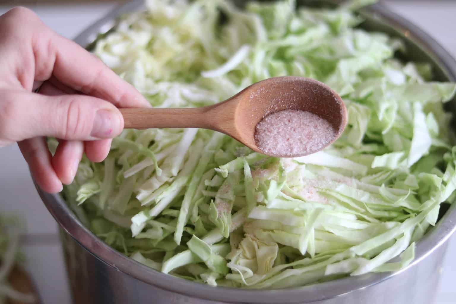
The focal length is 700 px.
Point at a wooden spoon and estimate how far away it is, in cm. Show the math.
Location: (250, 110)
Opposite edges: (126, 121), (343, 101)
Size in pixels = sqrt((343 - 126)^2 + (121 - 101)^2) = 218 px
Real size ≈ 10.3 cm
Depth = focal length * real size / size in pixels = 700 * 10.3 / 218 = 33.1 cm
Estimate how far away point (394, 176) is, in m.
0.350
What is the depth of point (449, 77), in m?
0.397
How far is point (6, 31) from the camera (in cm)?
31.4
